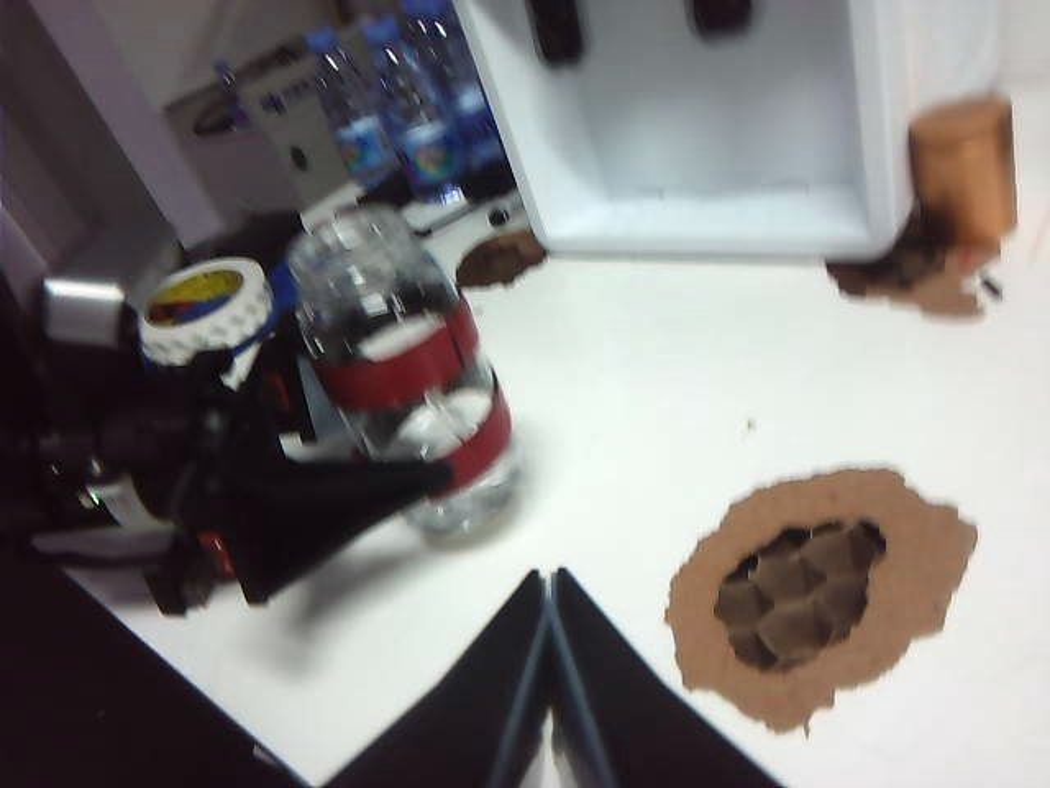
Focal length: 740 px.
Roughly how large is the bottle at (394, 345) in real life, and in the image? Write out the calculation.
True span: about 13.5 cm
Opposite edges: (329, 221), (487, 520)
Span in pixels = sqrt((487 - 329)^2 + (520 - 221)^2) = 338 px
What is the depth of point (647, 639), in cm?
26.4
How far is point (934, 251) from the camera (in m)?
0.394
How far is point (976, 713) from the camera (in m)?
0.209
